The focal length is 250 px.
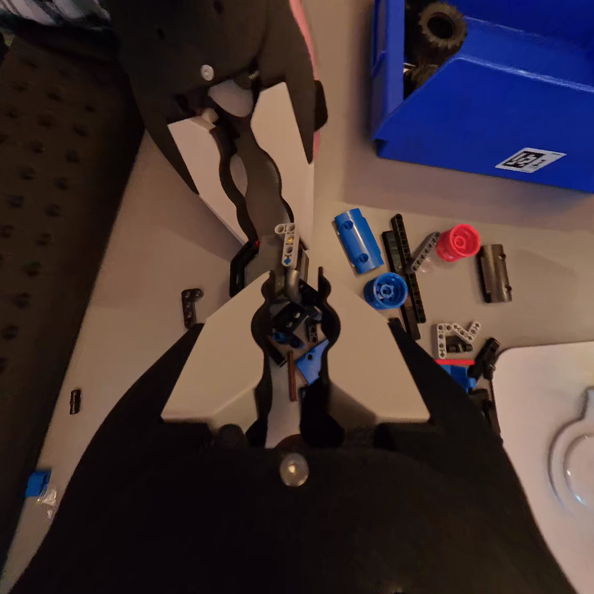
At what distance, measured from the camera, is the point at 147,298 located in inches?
7.73

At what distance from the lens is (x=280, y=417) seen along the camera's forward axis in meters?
0.201

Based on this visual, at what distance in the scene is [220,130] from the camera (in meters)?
0.149

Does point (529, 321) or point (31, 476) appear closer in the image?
point (31, 476)

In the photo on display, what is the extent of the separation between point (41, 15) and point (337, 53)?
0.788ft

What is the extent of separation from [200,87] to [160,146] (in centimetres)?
4.4

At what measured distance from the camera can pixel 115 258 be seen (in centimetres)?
19.6

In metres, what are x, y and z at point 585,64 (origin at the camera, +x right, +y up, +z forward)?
(0.340, 0.274, 0.294)

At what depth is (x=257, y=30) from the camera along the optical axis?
110 mm

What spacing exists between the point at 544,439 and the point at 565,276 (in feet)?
0.535

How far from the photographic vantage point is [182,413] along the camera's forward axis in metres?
0.063

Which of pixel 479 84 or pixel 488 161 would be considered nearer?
pixel 479 84

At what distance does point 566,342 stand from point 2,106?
51.8cm

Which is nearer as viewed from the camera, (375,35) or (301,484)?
(301,484)

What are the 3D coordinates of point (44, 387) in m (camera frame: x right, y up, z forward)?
(-0.171, -0.061, 0.169)

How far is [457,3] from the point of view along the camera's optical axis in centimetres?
26.5

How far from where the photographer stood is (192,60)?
11.9cm

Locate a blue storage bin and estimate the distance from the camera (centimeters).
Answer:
(482, 106), 17.2 centimeters
